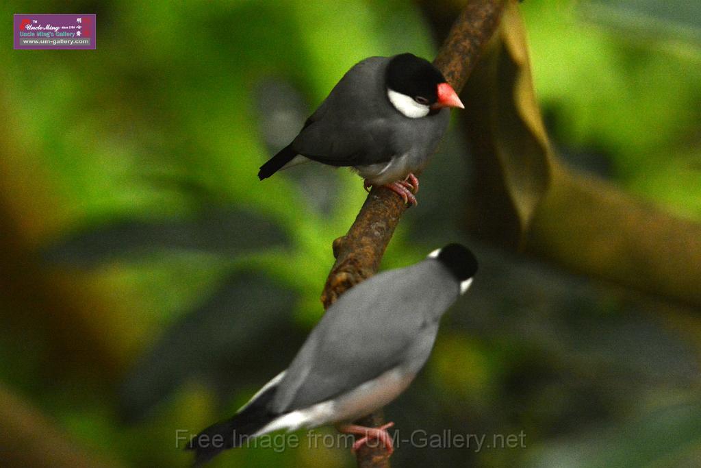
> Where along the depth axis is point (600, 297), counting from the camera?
It's 66.9 cm away.
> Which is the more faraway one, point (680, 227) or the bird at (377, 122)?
Point (680, 227), I'd say.
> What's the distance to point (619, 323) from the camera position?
Its depth is about 64.2 cm.
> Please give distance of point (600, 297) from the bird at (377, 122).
That's roughly 22.1 cm.
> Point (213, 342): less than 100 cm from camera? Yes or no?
Yes.
